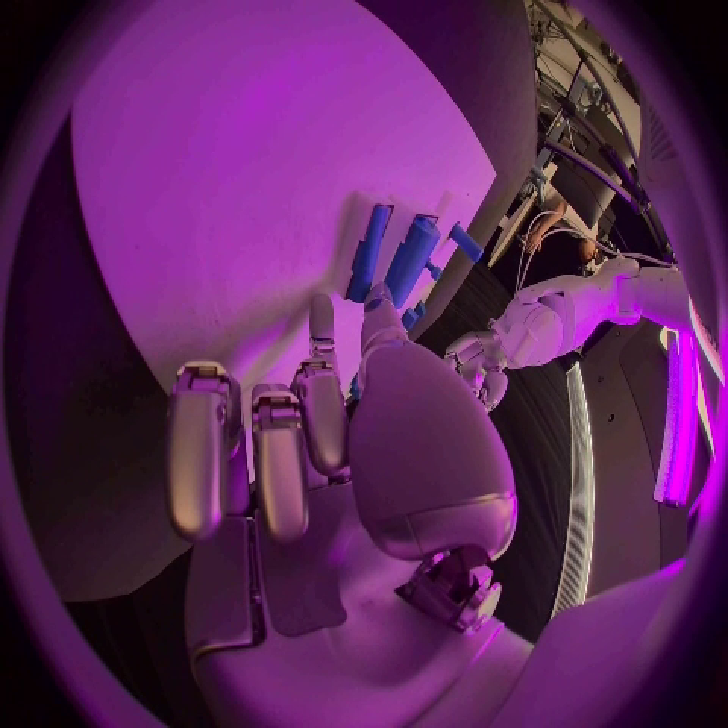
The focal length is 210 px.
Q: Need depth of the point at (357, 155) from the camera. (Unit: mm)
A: 77
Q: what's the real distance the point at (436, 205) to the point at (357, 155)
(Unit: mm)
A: 111
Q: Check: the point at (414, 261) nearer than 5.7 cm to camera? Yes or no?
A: No.
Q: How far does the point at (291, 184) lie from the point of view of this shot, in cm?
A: 6.8
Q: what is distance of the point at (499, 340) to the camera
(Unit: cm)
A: 30.4
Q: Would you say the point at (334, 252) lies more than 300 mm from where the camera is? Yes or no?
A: No.
